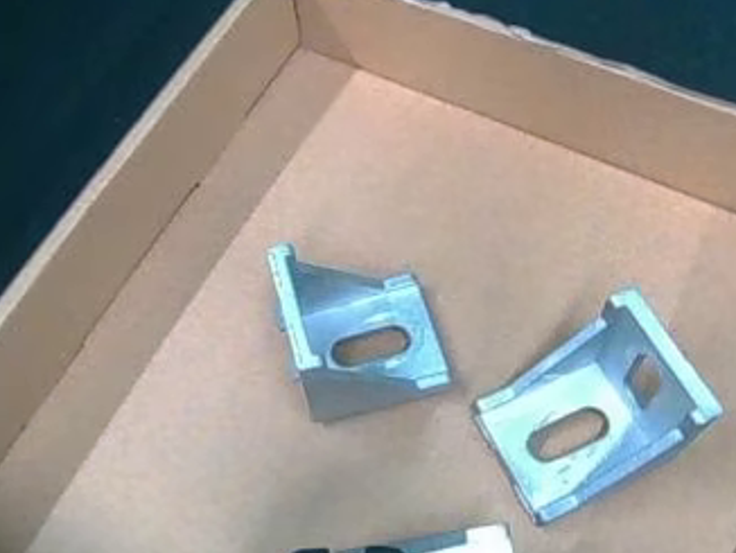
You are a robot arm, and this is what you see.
**From the camera, how far is the box at 125,226? Use a full sentence.**
The box at 125,226 appears at a camera distance of 25.6 centimetres.

**From the camera, how far is the spot at pixel 71,479? Use a full sentence.**
The spot at pixel 71,479 appears at a camera distance of 24.1 centimetres.

**From the camera, how far is the spot at pixel 170,170? Use a full sentence.**
The spot at pixel 170,170 appears at a camera distance of 26.6 centimetres.

**From the camera, how far is the spot at pixel 378,495? Use a full sentence.**
The spot at pixel 378,495 appears at a camera distance of 23.8 centimetres.

**From the camera, how far is the spot at pixel 59,136? Use a full sentence.**
The spot at pixel 59,136 appears at a camera distance of 29.8 centimetres.

**From the camera, how far is the spot at pixel 719,109? Use a full sentence.**
The spot at pixel 719,109 appears at a camera distance of 24.9 centimetres.

